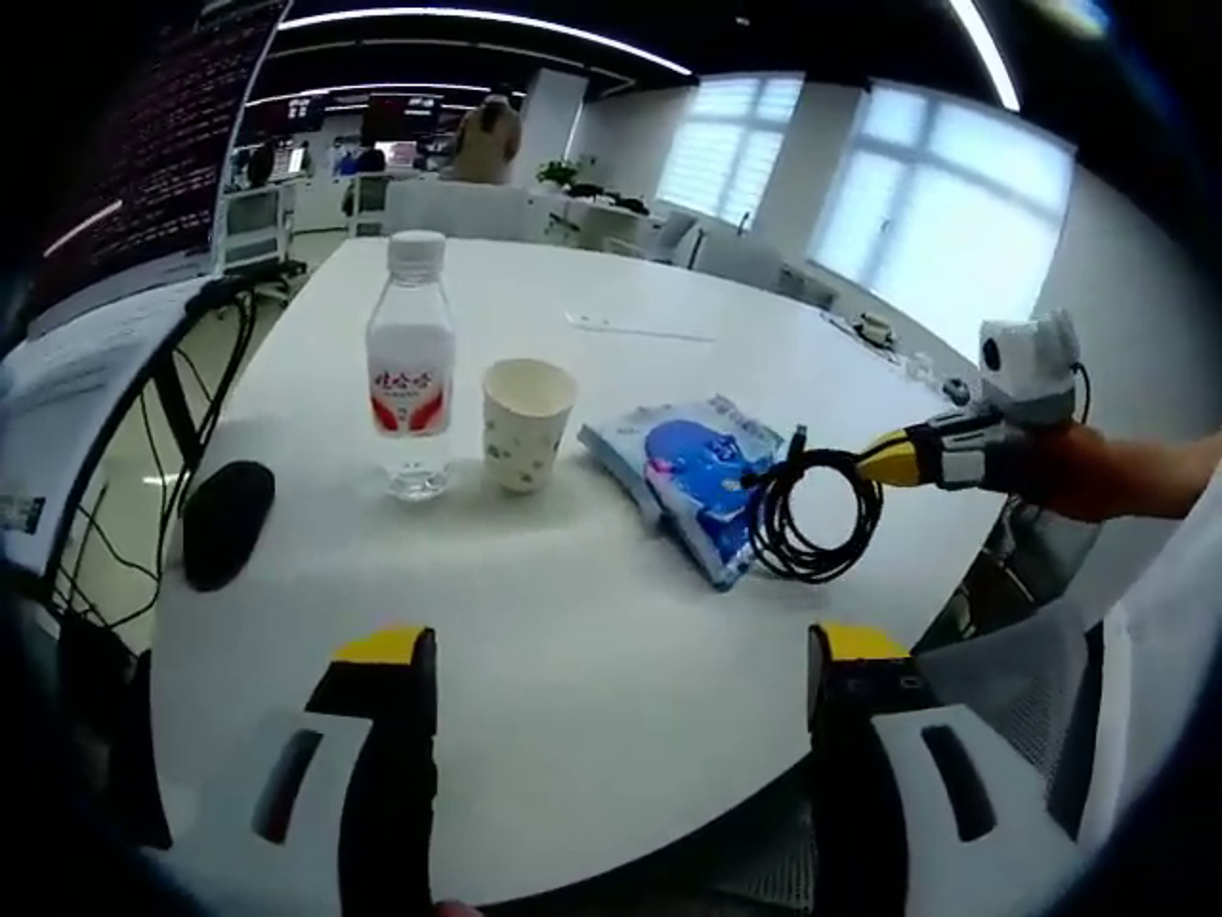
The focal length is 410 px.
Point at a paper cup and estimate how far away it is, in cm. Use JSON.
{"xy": [527, 392], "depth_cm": 26.4}
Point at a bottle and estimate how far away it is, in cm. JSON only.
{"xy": [409, 335], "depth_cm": 18.3}
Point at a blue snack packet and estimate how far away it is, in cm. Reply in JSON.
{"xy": [680, 457], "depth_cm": 34.7}
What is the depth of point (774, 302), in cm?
131.3
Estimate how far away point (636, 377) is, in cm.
49.1
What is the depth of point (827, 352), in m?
0.97
